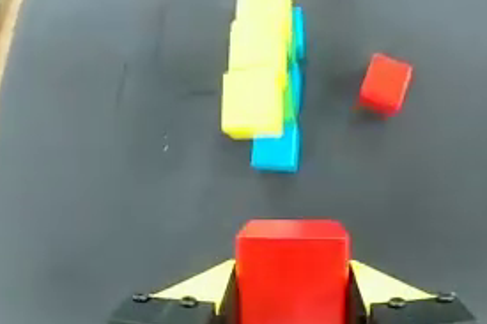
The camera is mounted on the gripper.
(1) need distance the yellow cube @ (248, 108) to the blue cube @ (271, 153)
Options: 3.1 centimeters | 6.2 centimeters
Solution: 6.2 centimeters
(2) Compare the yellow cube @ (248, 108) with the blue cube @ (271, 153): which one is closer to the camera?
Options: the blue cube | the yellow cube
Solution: the yellow cube
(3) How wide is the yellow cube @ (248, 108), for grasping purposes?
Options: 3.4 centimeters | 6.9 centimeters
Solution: 3.4 centimeters
